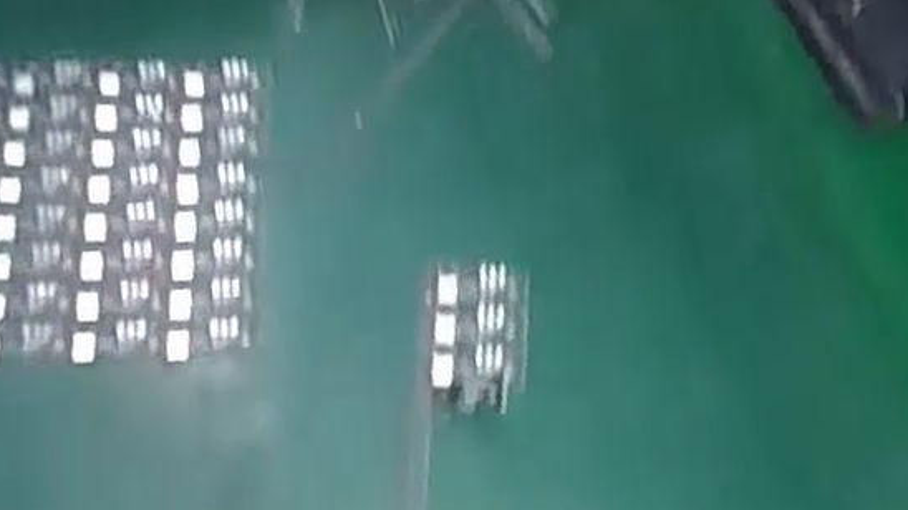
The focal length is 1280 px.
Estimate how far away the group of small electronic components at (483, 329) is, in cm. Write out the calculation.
Edge pixels: (477, 261), (476, 415)
True span ≈ 4.3 cm
Apparent span = √((477 - 476)² + (415 - 261)²) = 154 px
Depth = focal length · true span / apparent span = 1280 · 4.3 / 154 = 35.7 cm
